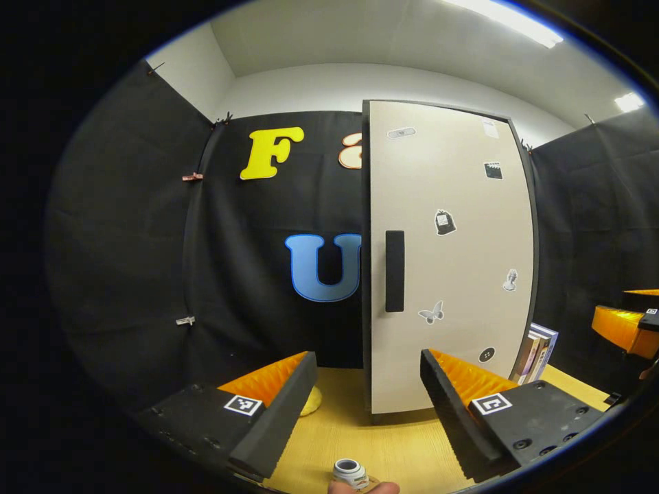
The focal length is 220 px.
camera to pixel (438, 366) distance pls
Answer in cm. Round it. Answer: 10
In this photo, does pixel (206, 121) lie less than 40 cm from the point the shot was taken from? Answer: No.
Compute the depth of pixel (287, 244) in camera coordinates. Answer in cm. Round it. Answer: 86
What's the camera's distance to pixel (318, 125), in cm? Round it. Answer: 93
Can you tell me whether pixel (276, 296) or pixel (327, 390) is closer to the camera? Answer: pixel (327, 390)
